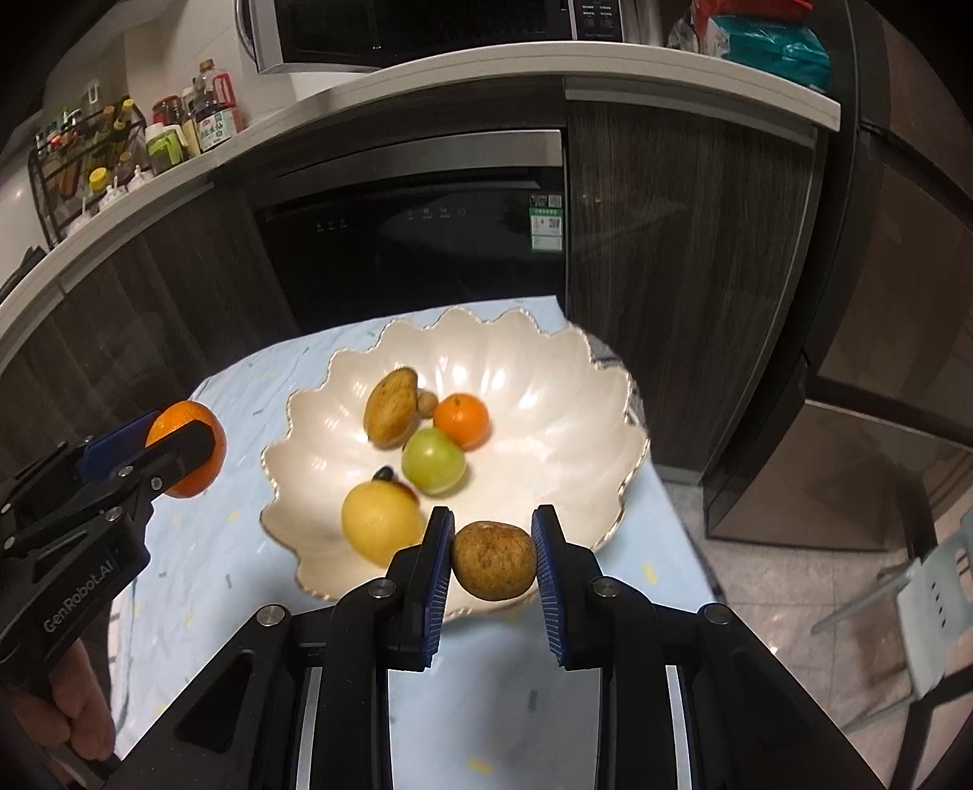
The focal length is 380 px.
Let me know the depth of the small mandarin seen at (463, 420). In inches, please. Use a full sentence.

The estimated depth of the small mandarin seen at (463, 420) from the camera is 11.7 inches.

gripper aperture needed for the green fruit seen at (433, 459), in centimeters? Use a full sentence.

For the green fruit seen at (433, 459), the width is 4.9 centimeters.

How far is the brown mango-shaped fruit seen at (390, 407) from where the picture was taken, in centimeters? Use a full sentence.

The range from the camera to the brown mango-shaped fruit seen at (390, 407) is 30.9 centimeters.

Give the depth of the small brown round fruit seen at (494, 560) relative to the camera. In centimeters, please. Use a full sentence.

From the lens, the small brown round fruit seen at (494, 560) is about 9.6 centimeters away.

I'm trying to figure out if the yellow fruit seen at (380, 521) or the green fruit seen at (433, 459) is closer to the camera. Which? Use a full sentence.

Between the yellow fruit seen at (380, 521) and the green fruit seen at (433, 459), the one closer to the camera is the yellow fruit.

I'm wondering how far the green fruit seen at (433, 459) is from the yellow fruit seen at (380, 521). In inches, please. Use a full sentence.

The segment joining the yellow fruit seen at (380, 521) and the green fruit seen at (433, 459) has a length of 2.4 inches.

